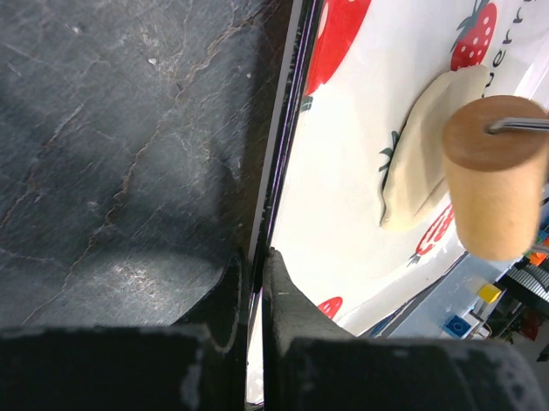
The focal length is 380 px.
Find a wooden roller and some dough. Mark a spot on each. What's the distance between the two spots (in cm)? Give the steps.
Wooden roller: at (496, 163), depth ≈ 14.8 cm
Dough: at (416, 188), depth ≈ 20.9 cm
Gap in the image plane ≈ 0.9 cm
Depth gap = 20.9 - 14.8 = 6.1 cm
Distance = √(gap in the image plane² + depth gap²) = √(0.9² + 6.1²) = 6.2 cm
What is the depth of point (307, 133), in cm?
13.2
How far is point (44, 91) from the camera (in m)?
0.076
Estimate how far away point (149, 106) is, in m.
0.092
